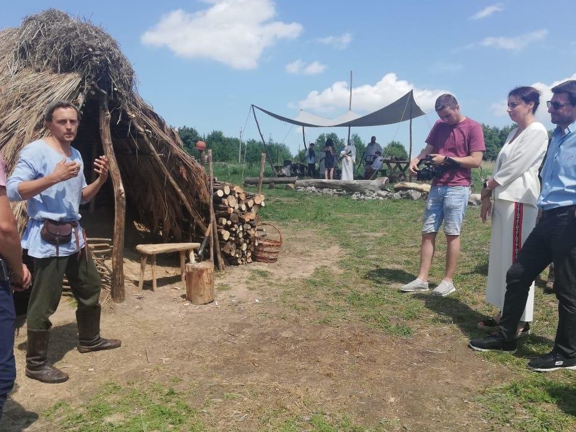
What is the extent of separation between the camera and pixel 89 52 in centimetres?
490

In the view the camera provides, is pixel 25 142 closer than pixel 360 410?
No

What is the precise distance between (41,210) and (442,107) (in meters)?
3.76

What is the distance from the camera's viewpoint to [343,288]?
529 centimetres

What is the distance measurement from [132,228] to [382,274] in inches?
157

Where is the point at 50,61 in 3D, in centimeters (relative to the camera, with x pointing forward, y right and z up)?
(505, -264, 171)

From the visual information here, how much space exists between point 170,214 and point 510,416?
4.80 metres

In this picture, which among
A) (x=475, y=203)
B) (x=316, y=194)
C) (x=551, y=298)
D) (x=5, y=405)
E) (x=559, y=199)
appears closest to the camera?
(x=5, y=405)

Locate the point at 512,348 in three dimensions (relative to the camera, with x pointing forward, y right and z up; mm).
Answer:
(3602, 1713, -1021)

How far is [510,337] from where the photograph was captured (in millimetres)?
3569

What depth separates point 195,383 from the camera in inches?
121

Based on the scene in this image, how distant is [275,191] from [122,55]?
10812mm

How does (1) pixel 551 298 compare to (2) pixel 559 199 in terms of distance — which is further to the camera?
(1) pixel 551 298

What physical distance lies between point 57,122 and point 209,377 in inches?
79.2

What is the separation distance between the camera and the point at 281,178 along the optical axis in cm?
1692

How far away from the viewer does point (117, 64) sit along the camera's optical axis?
5.07 m

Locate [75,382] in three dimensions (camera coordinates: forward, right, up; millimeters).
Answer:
(3078, -1473, -1151)

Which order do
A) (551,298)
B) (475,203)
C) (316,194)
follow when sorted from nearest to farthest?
(551,298) < (475,203) < (316,194)

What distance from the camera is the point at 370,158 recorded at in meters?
18.1

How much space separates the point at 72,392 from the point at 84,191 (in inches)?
54.4

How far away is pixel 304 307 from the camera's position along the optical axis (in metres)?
4.65

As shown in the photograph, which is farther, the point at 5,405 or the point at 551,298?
the point at 551,298

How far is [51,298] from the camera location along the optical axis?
3065 millimetres
